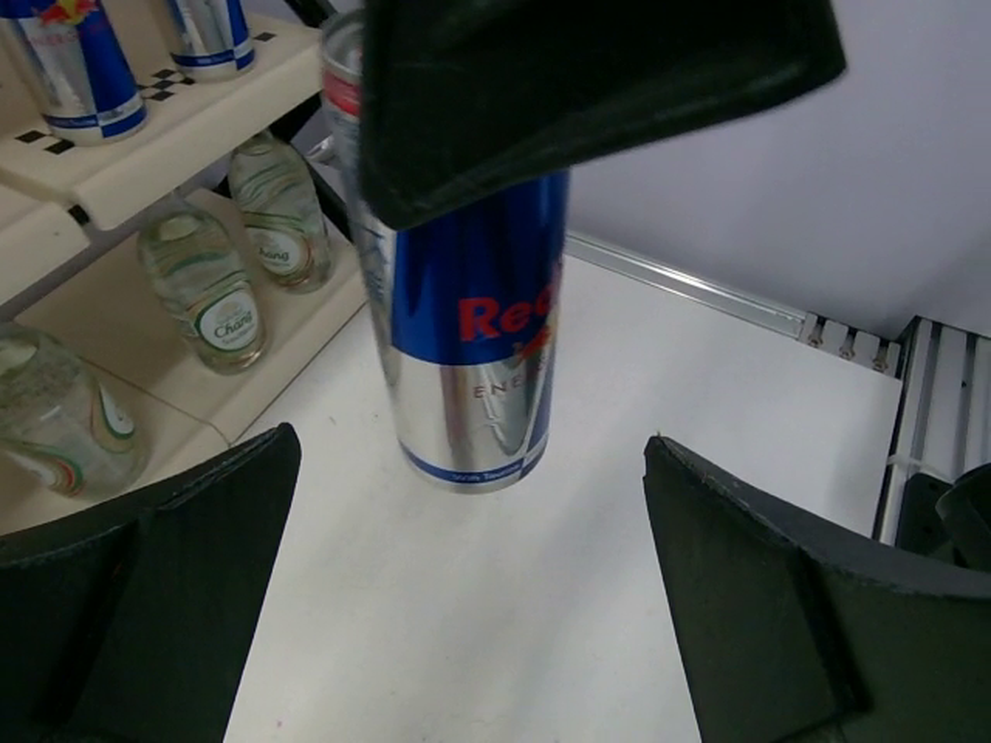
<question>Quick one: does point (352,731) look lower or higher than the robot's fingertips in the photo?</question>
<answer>lower</answer>
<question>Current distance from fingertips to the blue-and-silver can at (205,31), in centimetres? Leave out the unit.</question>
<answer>36</answer>
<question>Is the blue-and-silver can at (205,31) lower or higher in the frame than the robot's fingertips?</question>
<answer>higher</answer>
